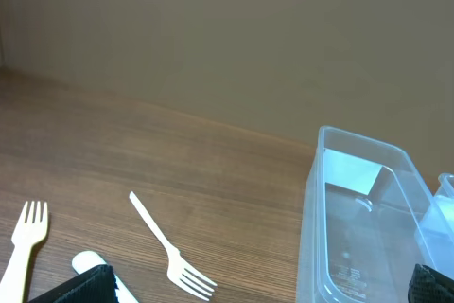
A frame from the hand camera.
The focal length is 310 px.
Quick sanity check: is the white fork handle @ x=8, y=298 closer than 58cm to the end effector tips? yep
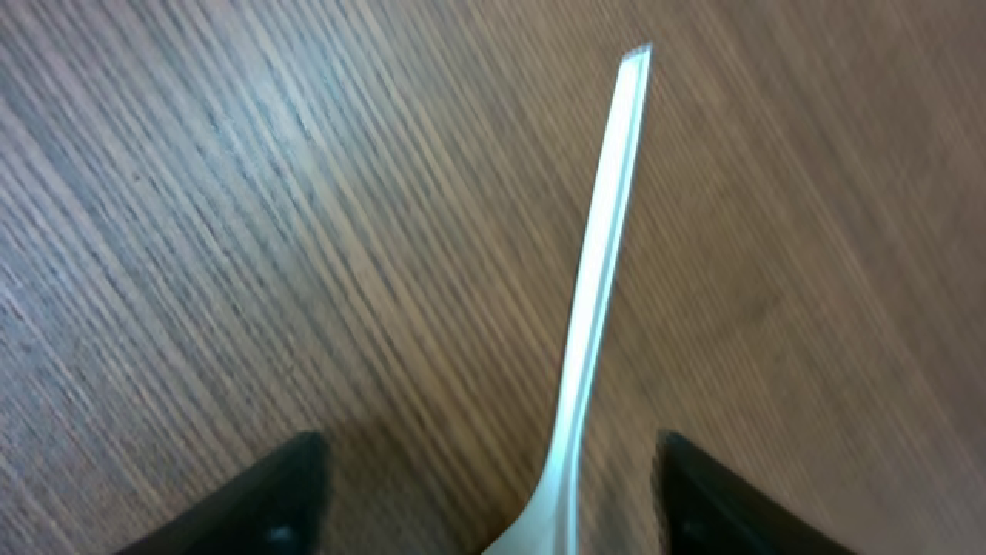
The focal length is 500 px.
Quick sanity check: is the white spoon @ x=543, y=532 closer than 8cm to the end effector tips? yep
